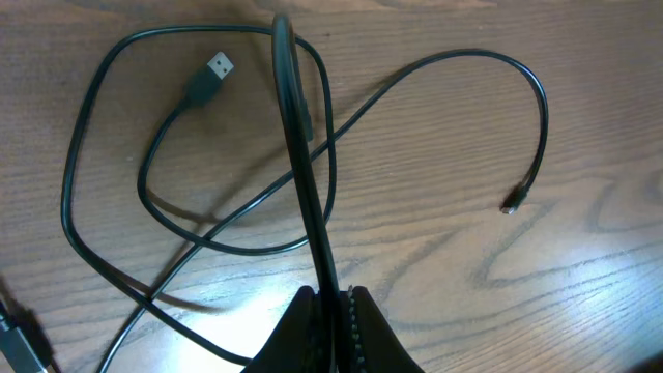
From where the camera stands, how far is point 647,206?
350mm

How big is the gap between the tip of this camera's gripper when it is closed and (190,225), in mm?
144

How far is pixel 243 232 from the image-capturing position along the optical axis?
219 millimetres

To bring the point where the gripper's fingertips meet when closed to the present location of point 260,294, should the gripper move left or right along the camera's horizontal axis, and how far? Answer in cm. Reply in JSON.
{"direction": "left", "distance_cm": 4.7}

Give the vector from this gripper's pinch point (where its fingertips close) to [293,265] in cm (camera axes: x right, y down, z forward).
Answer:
(-2.6, 2.0, 13.4)

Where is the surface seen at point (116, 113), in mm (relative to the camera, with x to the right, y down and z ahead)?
(-129, -44, 198)

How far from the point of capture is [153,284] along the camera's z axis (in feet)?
0.661

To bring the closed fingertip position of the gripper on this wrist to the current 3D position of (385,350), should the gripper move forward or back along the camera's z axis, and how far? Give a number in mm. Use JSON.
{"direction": "back", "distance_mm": 34}

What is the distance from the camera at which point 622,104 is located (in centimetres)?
34.3

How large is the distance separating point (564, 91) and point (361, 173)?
226 millimetres

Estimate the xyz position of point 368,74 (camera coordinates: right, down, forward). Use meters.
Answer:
(0.026, -0.084, 0.251)

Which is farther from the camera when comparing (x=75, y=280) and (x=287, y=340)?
(x=75, y=280)

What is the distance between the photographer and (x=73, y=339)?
187mm

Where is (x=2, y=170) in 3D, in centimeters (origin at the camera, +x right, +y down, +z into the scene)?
(-17.8, -0.9, 18.0)

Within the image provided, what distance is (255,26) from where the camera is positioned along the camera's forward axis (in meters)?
0.223

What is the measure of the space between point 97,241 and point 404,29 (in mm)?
256

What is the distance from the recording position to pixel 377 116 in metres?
0.253

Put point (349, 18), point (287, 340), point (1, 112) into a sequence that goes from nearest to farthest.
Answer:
point (287, 340) → point (1, 112) → point (349, 18)

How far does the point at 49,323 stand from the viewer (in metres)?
0.184

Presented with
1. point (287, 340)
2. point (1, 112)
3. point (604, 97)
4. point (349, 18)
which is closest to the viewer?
point (287, 340)

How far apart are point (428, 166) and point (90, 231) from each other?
0.756ft

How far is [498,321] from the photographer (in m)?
0.283

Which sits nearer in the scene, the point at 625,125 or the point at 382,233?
the point at 382,233

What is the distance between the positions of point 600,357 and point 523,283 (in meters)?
0.123

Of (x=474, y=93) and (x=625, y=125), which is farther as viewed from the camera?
(x=625, y=125)

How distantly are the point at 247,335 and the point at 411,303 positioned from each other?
12.3cm

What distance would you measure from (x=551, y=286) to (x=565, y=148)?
0.423 ft
